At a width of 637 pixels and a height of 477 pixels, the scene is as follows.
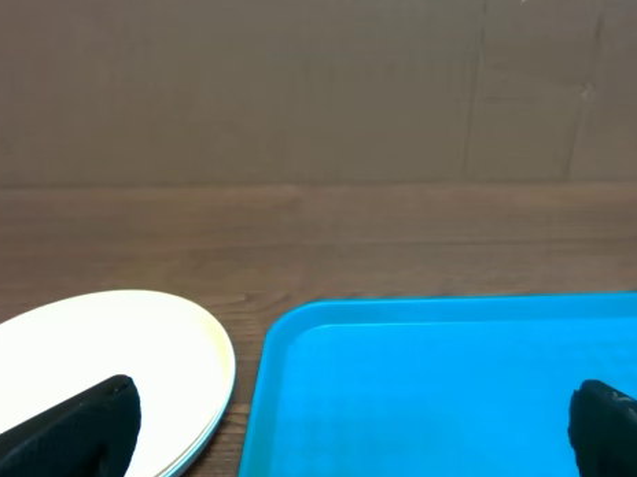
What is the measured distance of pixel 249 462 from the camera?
0.24 m

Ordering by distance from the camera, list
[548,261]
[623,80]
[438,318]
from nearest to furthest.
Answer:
[438,318], [548,261], [623,80]

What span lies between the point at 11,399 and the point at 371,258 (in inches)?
11.88

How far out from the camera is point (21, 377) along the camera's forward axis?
0.32m

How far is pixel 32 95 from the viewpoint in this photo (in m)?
0.59

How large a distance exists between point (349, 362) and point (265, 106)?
374mm

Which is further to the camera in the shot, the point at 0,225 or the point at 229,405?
the point at 0,225

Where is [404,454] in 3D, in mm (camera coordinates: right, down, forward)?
(51, 127, 257)

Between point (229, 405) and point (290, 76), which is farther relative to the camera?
point (290, 76)

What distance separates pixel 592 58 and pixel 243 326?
523mm

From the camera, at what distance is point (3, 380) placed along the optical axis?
0.31 m

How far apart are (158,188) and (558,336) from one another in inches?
20.27

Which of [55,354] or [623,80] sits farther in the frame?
[623,80]

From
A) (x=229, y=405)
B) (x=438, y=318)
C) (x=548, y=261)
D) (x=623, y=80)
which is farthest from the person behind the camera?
(x=623, y=80)

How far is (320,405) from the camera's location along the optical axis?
0.957 ft

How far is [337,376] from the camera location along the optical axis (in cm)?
31.2

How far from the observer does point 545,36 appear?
0.52m

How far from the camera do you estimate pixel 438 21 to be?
0.52 metres

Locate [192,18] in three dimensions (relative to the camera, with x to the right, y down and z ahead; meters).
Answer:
(-0.145, -0.257, 0.533)

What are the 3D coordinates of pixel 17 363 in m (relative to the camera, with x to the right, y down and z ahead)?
(-0.205, 0.086, 0.321)

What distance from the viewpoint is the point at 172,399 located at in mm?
301

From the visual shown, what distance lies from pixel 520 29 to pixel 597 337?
1.248ft

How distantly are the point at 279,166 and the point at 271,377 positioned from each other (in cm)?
36.8
